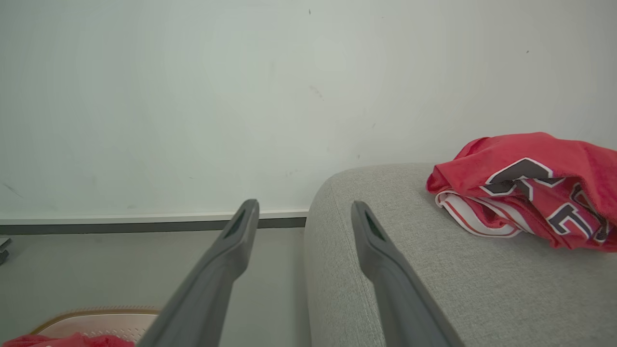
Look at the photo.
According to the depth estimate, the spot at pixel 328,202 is 38.2 cm from the camera.
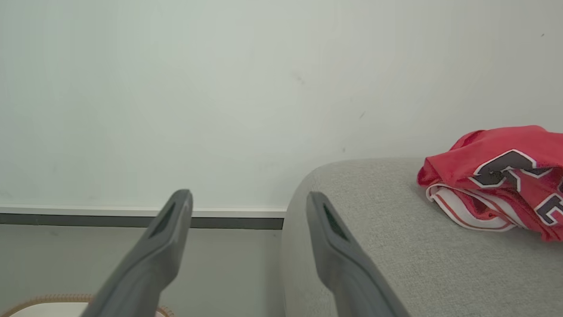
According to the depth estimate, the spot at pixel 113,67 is 63.1 cm from the camera.
